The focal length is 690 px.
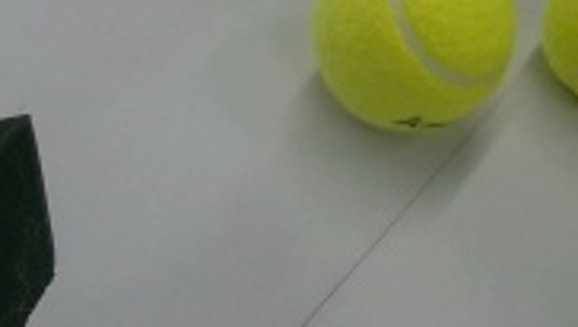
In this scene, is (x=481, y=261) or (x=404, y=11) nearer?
(x=404, y=11)

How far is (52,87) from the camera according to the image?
0.782ft

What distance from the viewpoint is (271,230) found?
219 mm

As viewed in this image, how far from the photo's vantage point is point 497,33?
0.21 metres

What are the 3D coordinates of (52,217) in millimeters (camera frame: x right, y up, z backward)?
(-71, -17, -210)

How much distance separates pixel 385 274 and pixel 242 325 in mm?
49

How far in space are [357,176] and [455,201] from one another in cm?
3.5

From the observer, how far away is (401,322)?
208mm

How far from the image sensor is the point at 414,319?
209 millimetres

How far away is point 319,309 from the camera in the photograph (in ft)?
0.68

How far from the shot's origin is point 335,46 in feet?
0.72

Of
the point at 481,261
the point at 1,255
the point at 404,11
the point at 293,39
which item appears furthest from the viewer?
the point at 293,39

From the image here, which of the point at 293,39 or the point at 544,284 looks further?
the point at 293,39

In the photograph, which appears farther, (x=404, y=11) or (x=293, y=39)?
(x=293, y=39)

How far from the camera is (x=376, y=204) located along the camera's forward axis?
0.23 meters

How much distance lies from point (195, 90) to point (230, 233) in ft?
0.19

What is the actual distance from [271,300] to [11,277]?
12.6 centimetres

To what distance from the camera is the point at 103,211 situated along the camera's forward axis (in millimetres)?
214

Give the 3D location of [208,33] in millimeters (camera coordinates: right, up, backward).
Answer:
(-30, 49, -265)

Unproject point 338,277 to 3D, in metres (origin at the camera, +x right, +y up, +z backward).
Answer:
(0.015, -0.036, -0.213)

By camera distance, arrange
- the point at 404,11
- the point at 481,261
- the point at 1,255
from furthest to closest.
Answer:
the point at 481,261, the point at 404,11, the point at 1,255

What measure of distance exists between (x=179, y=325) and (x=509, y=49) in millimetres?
132

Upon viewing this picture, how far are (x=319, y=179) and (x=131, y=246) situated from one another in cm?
6.6
